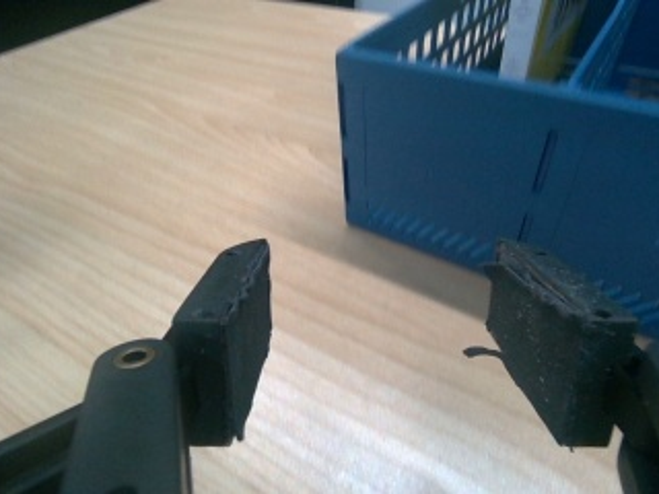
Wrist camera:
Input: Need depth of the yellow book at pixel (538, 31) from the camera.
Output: 22.9 centimeters
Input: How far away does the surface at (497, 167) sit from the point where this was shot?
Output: 16.3 centimeters
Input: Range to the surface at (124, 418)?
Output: 5.4 centimeters
